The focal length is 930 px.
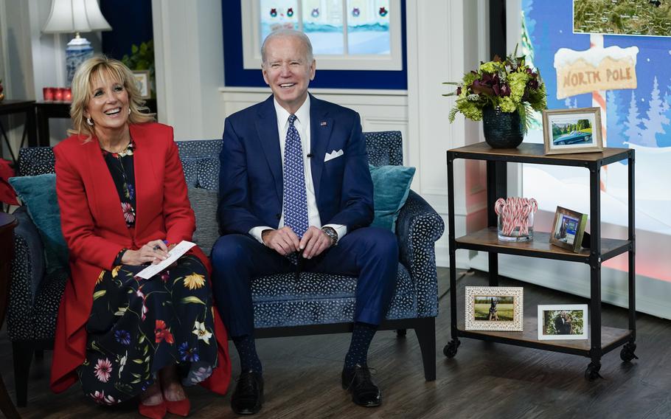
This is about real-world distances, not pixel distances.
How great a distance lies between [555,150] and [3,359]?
220cm

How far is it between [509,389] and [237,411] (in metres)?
0.92

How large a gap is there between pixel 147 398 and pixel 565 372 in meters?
1.46

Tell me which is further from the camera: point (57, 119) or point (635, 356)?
point (57, 119)

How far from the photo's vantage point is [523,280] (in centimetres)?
443

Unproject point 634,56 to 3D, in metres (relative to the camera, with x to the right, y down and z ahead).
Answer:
(1.23, -0.63, 3.85)

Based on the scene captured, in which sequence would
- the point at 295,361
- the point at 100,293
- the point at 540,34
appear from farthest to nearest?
the point at 540,34, the point at 295,361, the point at 100,293

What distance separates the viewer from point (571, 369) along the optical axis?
334 cm

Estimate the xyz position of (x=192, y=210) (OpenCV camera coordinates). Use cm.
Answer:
(-50, 0, 328)

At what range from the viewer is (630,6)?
3803 mm

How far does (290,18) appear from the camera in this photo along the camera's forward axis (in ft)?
17.0

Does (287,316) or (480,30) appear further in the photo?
(480,30)

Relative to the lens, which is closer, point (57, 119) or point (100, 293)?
point (100, 293)

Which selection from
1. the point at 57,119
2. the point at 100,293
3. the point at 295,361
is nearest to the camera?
the point at 100,293

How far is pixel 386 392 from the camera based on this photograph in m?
3.17

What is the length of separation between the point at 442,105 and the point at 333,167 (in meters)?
1.40

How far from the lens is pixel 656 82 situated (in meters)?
3.79

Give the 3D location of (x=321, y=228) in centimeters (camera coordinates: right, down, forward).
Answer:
(-5, 7, 324)

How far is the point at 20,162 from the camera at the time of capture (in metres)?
3.39

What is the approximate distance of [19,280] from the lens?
3016 millimetres

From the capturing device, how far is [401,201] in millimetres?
3352

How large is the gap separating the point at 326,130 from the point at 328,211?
0.29m

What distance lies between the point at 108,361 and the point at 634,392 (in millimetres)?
1730
